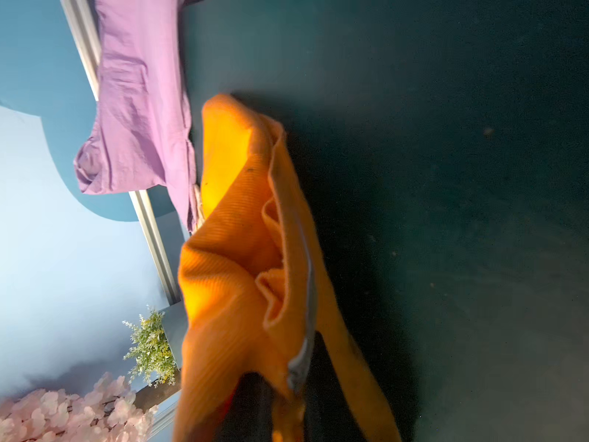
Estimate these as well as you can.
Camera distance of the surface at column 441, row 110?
Roughly 0.093m.
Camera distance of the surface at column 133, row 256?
Roughly 0.581m.
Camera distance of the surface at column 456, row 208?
Roughly 0.100m.
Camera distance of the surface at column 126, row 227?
Roughly 0.547m.
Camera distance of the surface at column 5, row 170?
Roughly 0.383m.
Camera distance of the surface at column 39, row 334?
Roughly 0.515m.
